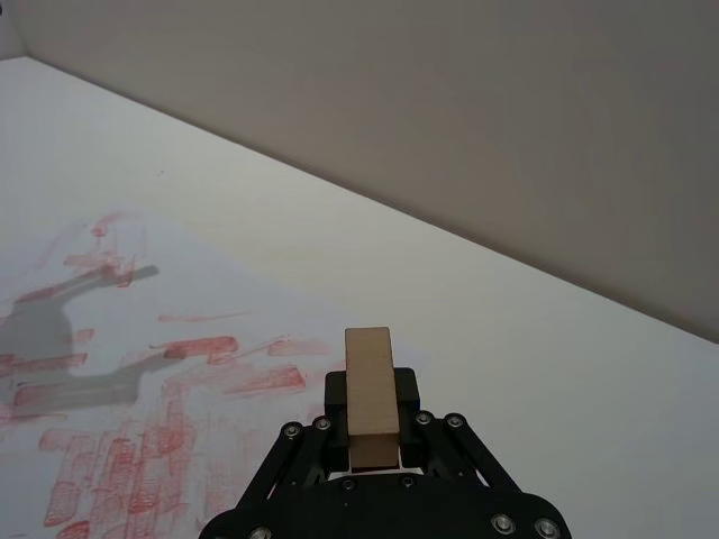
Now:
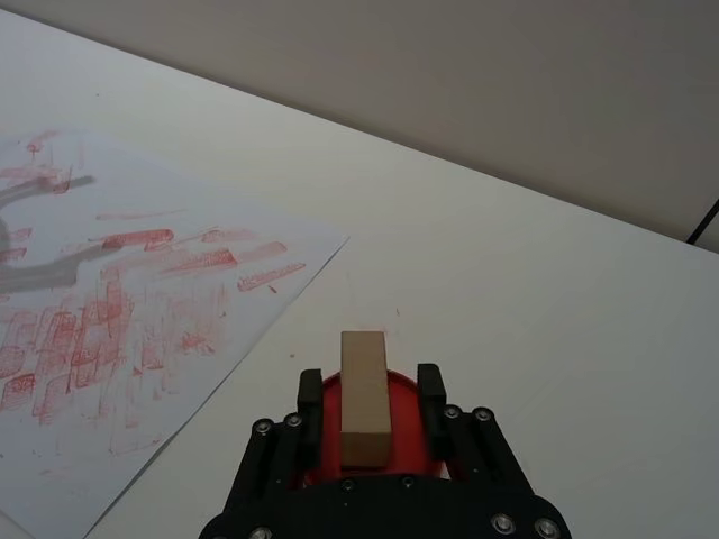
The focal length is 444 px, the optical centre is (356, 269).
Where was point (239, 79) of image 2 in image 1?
[302, 158]
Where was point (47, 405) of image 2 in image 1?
out of view
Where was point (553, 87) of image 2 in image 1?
[652, 205]
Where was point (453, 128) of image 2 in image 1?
[530, 231]
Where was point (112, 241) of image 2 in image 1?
[175, 350]
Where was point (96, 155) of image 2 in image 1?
[159, 242]
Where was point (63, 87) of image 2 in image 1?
[130, 163]
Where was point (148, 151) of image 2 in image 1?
[212, 239]
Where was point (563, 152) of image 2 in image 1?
[657, 270]
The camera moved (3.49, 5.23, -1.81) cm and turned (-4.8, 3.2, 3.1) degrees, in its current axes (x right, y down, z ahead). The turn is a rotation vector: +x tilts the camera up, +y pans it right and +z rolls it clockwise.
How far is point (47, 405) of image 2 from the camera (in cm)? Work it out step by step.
Same point in image 1: out of view, so can't triangulate
Depth ≈ 20.8 cm
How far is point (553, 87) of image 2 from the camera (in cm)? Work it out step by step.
Same point in image 1: (652, 205)
Lens distortion: small
Without the rotation = (652, 205) rotated by (4.8, -3.2, -3.1) degrees = (617, 154)
Shift in y = 154 − 87 = 67 px
Pixels from centre = 154 − 269 = -115 px
Depth = (focal length × move down − pixels from centre × move ahead) / shift = (444 × 5.23 − (-115) × (-1.81)) / 67 = (2322.12 − 208.15) / 67 = 2113.97 / 67 = 31.6 cm
